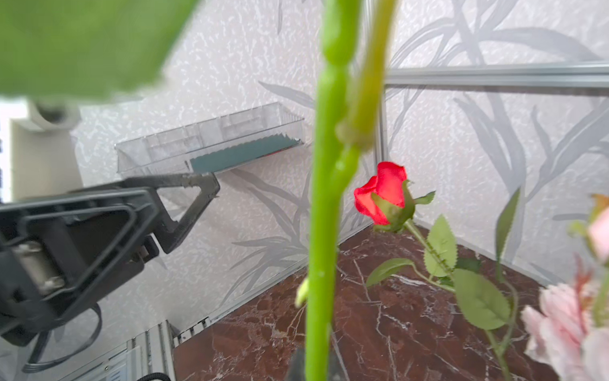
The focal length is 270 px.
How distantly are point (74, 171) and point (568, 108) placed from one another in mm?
682

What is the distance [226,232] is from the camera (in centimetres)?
70.2

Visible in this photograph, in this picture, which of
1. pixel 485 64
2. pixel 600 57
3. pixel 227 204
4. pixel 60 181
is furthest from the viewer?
pixel 227 204

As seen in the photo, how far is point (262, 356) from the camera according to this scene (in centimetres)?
54.2

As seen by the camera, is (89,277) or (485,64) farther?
(485,64)

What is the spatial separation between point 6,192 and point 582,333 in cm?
34.0

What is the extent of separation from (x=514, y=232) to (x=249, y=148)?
62.5 centimetres

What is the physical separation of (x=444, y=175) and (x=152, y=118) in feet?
2.29

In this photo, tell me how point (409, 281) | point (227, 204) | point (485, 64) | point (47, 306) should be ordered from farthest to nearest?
1. point (227, 204)
2. point (409, 281)
3. point (485, 64)
4. point (47, 306)

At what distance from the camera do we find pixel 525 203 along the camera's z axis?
1.858ft

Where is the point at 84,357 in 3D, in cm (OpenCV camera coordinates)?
(-49.9, 35.5, 61.1)

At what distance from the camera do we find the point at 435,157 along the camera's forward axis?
0.72m

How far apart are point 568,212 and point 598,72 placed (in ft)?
0.80

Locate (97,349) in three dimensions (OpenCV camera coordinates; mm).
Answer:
(-476, 344, 620)

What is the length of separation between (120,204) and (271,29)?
23.02 inches

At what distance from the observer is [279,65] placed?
65.4 cm

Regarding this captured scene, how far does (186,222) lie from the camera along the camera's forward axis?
0.23 metres

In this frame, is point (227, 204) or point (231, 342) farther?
point (227, 204)

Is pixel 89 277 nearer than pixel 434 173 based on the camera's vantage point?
Yes

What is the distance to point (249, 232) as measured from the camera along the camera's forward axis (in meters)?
0.74

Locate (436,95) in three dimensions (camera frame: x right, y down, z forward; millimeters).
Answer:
(320, -213, 660)

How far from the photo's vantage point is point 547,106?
0.48 metres

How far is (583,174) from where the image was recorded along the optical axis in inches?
18.56
